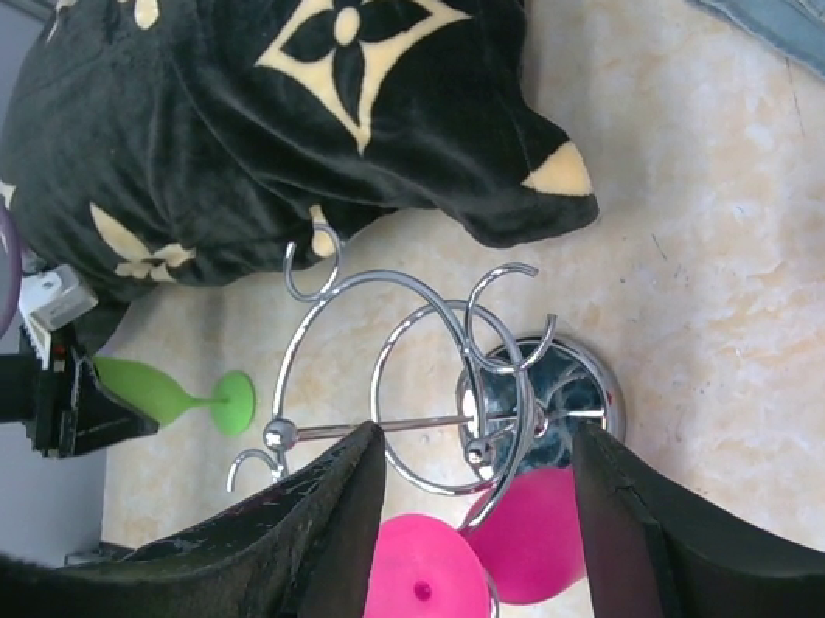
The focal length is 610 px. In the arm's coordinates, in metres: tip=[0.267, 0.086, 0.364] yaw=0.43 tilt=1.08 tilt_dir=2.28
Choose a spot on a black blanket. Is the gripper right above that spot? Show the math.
Black blanket: pixel (202, 115)
Spot straight below the gripper: (701, 436)
Gap right in the image ≈ -0.323 m
Gap up in the image ≈ 0.242 m
Image right, in the arm's axes = (cos(yaw), sin(yaw)) = (cos(0.43), sin(0.43)) = (0.909, 0.417)
Image up, in the arm's axes = (-sin(yaw), cos(yaw)) = (-0.417, 0.909)
Move = gap right * image right + gap up * image up = -0.323 * (0.909, 0.417) + 0.242 * (-0.417, 0.909) = (-0.395, 0.085) m
New position = tip + move = (0.267, 0.086) + (-0.395, 0.085) = (-0.128, 0.171) m
Length of the move = sqrt((-0.395)^2 + 0.085^2) = 0.404 m
Lined up (within 0.02 m)? 0.404 >= 0.02, so no
